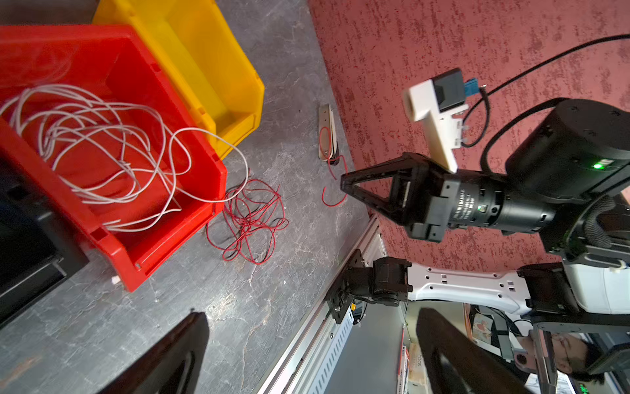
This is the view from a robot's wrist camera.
The yellow bin at (182,29) would vanish from the frame earliest under a pan in which direction, left or right? -> right
Of the two sideways gaps around the red plastic bin at (99,59), is the gap to the left border the larger one? -> no
Of the left or right border of the picture, which does the red plastic bin at (99,59) sit nearer to? -> left
